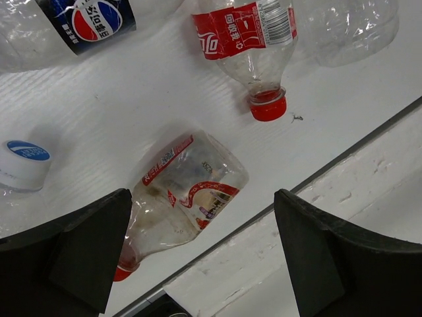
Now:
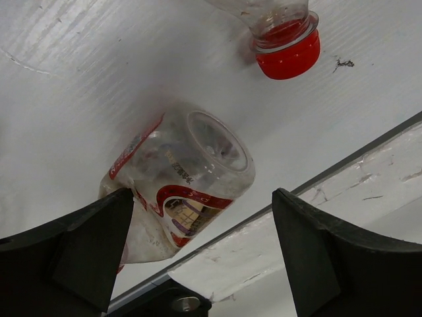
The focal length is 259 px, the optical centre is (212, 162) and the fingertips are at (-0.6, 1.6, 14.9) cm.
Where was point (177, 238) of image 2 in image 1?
[200, 222]
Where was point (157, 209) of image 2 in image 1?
[186, 202]
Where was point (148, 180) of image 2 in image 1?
[183, 180]
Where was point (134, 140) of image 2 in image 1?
[165, 155]
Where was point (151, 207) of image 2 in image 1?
[180, 202]
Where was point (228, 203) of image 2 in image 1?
[235, 192]
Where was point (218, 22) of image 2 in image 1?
[227, 87]
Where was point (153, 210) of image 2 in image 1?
[181, 204]
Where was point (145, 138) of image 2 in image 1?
[179, 152]
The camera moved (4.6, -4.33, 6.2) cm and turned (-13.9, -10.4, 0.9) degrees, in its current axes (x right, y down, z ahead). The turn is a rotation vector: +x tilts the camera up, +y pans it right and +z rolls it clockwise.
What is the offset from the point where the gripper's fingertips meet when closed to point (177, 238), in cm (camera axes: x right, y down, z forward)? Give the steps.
Match in image 1: (200, 222)
Lens distortion: small
Without the rotation = (200, 222) rotated by (13.9, 10.4, -0.9) degrees = (248, 158)
Shift in y = 158 - 238 = -80 px
Pixels from centre = 158 - 162 = -4 px
Depth = (focal length · move down - pixels from centre · move ahead) / shift = (259 · (-4.33) - (-4) · 6.2) / (-80) = (-1121.47 - (-24.8)) / (-80) = -1096.67 / (-80) = 13.7 cm
Right of the camera = (x - centre x) · depth / focal length = (177 - 212) · 13.7 / 259 = -1.9 cm
Down from the camera = (y - centre y) · depth / focal length = (238 - 162) · 13.7 / 259 = 4.0 cm
Offset = (right, down, depth) - fingertips = (-1.9, 4.0, 13.7) - (-0.6, 1.6, 14.9) = (-1.3, 2.4, -1.2) cm
Between the fingers? maybe
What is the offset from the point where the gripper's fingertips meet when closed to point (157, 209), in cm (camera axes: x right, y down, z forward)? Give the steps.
Match in image 1: (186, 202)
Lens distortion: small
Without the rotation = (186, 202) rotated by (13.9, 10.4, -0.9) degrees = (234, 139)
Shift in x = 234 - 157 = 77 px
Pixels from centre = 234 - 212 = 22 px
Depth = (focal length · move right - pixels from centre · move ahead) / shift = (259 · 4.6 - 22 · 6.2) / 77 = (1191.4 - 136.4) / 77 = 1055 / 77 = 13.7 cm
Right of the camera = (x - centre x) · depth / focal length = (157 - 212) · 13.7 / 259 = -2.9 cm
Down from the camera = (y - centre y) · depth / focal length = (209 - 162) · 13.7 / 259 = 2.5 cm
Offset = (right, down, depth) - fingertips = (-2.9, 2.5, 13.7) - (-0.6, 1.6, 14.9) = (-2.3, 0.9, -1.2) cm
Between the fingers? maybe
